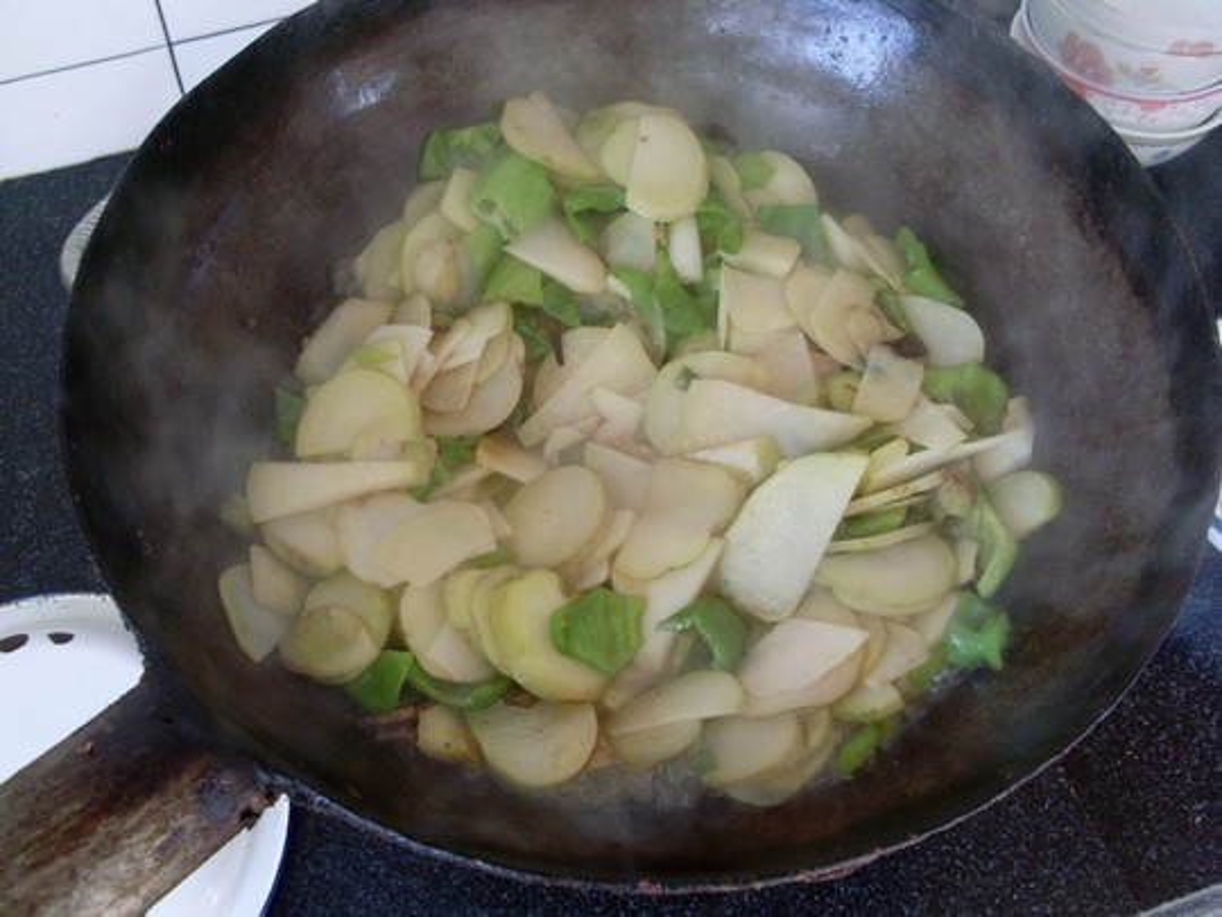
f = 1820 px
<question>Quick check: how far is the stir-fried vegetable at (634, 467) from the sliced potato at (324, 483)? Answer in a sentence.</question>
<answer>The real-world distance between the stir-fried vegetable at (634, 467) and the sliced potato at (324, 483) is approximately 0.10 m.</answer>
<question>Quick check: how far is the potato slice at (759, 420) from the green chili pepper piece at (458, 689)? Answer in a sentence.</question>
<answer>The real-world distance between the potato slice at (759, 420) and the green chili pepper piece at (458, 689) is approximately 0.13 m.</answer>
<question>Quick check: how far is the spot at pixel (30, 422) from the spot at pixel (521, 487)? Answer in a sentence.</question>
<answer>The real-world distance between the spot at pixel (30, 422) and the spot at pixel (521, 487) is approximately 0.22 m.</answer>
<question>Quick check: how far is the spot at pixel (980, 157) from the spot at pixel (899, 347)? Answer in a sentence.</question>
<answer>The real-world distance between the spot at pixel (980, 157) and the spot at pixel (899, 347) is approximately 0.08 m.</answer>
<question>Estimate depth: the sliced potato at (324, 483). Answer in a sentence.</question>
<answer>The photo places the sliced potato at (324, 483) at a depth of 0.58 m.</answer>
